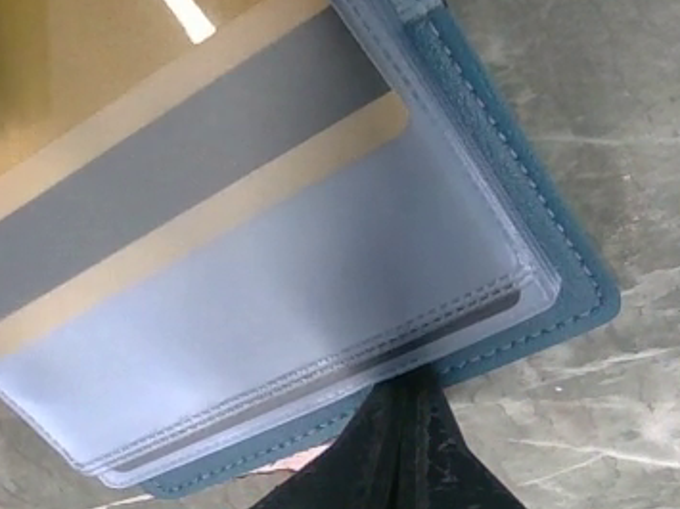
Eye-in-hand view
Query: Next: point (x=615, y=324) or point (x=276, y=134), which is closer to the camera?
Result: point (x=276, y=134)
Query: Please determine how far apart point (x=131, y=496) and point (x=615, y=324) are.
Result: approximately 11.0cm
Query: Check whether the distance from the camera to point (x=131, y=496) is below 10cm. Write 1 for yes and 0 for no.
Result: 0
